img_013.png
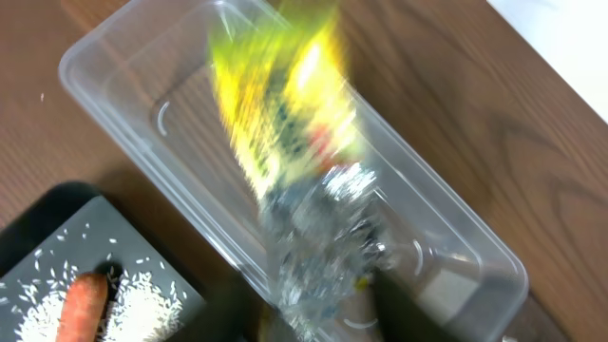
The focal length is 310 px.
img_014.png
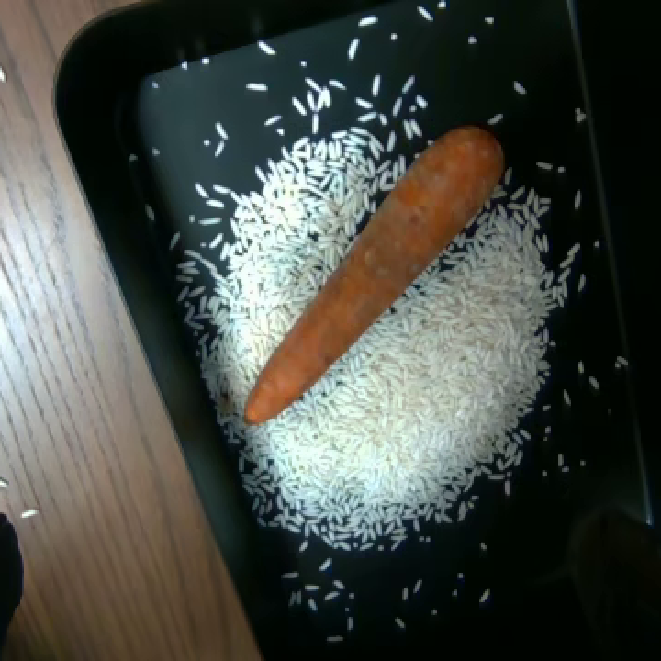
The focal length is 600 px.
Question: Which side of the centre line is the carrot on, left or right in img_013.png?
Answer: left

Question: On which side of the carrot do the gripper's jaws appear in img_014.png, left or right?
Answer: left

